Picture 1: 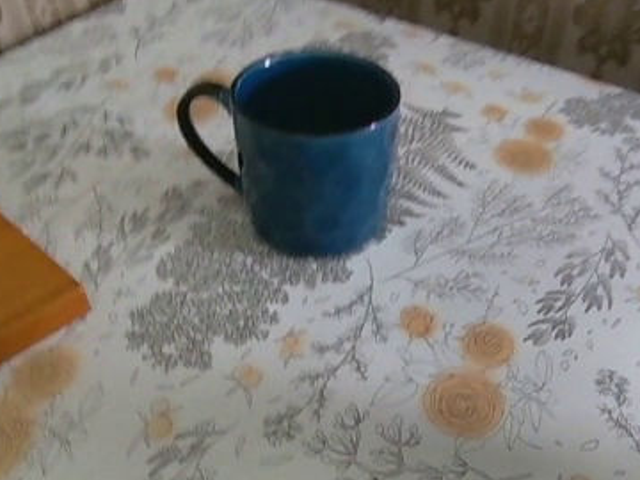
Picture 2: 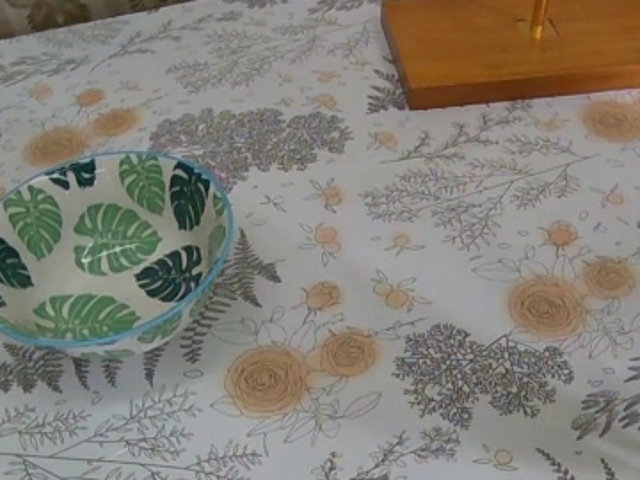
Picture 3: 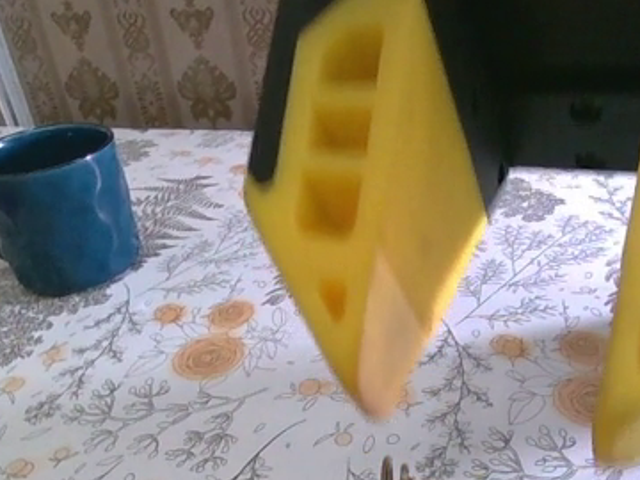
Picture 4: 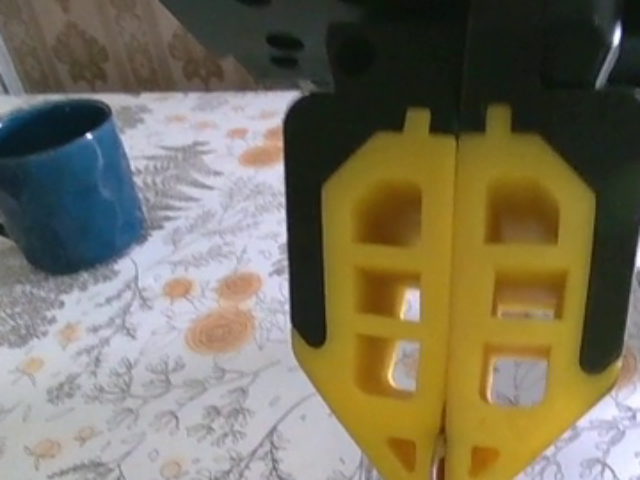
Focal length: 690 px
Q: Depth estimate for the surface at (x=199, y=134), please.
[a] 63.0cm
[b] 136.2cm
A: a
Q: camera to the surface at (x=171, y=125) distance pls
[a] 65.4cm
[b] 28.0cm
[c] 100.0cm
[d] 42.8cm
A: a
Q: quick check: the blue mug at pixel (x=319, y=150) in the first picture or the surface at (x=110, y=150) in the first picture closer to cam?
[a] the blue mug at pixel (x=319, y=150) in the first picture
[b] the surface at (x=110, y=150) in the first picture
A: a
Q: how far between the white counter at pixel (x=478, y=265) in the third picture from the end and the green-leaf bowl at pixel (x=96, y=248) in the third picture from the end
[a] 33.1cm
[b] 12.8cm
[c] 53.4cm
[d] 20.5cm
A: d
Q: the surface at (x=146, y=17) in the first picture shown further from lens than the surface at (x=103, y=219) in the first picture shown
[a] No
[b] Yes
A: b
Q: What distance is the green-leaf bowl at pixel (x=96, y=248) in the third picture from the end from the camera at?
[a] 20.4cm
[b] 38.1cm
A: b
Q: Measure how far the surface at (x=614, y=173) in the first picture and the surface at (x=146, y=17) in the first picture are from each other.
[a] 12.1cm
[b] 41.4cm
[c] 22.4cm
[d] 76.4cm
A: b
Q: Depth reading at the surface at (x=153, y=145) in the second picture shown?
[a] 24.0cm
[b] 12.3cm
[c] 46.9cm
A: c
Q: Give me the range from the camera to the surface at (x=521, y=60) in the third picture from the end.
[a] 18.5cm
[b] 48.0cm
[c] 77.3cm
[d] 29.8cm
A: b
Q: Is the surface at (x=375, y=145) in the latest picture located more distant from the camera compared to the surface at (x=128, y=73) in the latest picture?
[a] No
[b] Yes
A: a
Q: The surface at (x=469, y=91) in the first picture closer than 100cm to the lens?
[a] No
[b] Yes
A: b
